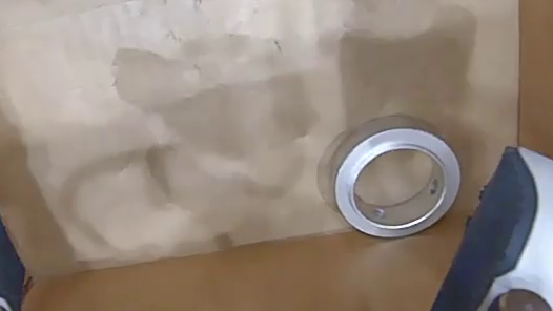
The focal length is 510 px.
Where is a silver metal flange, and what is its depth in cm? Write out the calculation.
Pixel: (367, 143)
Opposite edges: (338, 210), (447, 144)
Apparent span = sqrt((447 - 338)**2 + (210 - 144)**2) = 127 px
Real span ~ 5.0 cm
Distance = focal length * real span / apparent span = 510 * 5.0 / 127 = 20.1 cm
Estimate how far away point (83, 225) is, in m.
0.223
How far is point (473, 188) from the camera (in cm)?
21.7
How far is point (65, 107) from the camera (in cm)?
20.0
